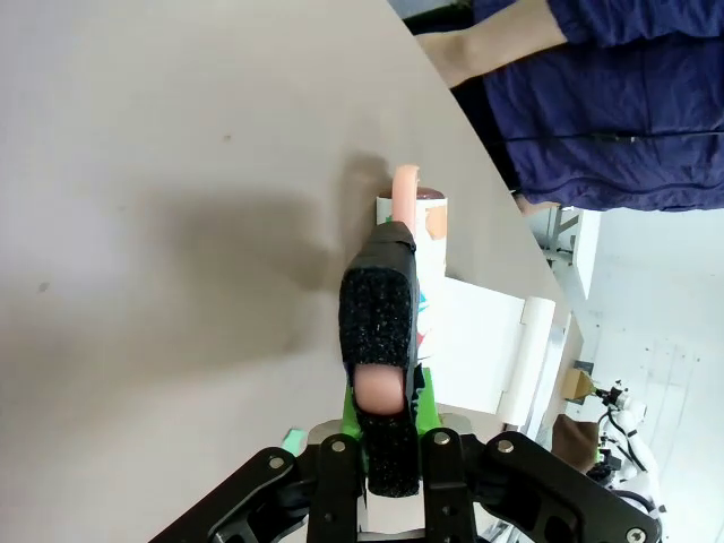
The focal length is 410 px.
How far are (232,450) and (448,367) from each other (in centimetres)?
19.2

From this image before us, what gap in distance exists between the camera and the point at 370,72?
0.226m

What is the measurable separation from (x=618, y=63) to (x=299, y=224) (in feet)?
1.452

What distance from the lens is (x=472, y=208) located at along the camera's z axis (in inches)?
15.06

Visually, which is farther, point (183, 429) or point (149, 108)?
point (183, 429)

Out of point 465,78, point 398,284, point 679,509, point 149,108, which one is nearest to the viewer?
point 398,284

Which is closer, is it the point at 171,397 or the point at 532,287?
the point at 171,397

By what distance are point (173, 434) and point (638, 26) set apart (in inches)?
22.14

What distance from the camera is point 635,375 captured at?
9.454 feet

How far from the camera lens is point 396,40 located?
0.239m

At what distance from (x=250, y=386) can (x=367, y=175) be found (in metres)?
0.140

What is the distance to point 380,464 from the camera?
11.6 centimetres

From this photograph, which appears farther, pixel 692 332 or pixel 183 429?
pixel 692 332

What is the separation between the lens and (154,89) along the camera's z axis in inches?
5.02

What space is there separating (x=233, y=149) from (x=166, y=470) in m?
0.149

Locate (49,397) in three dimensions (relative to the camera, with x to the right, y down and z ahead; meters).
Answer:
(-0.118, 0.039, 0.114)

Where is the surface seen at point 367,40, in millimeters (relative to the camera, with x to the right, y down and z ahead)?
(-2, -155, 217)

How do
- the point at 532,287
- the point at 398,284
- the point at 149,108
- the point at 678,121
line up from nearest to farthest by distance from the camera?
the point at 398,284
the point at 149,108
the point at 678,121
the point at 532,287

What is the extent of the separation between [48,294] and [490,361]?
1.013 ft

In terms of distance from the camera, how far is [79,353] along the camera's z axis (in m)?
0.124

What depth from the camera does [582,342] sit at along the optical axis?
2.964 meters

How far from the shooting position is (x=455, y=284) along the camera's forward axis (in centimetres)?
33.3

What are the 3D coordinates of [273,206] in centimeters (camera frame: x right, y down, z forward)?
(-4.6, -4.2, 18.9)
